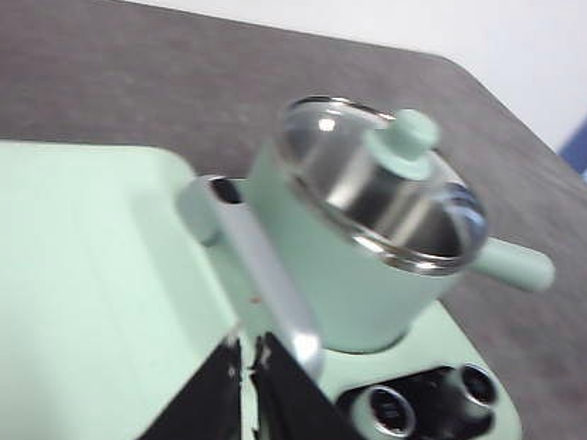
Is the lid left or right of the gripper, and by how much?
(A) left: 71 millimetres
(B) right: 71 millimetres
(B) right: 71 millimetres
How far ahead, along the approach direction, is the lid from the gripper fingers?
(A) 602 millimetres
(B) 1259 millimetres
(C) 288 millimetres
(C) 288 millimetres
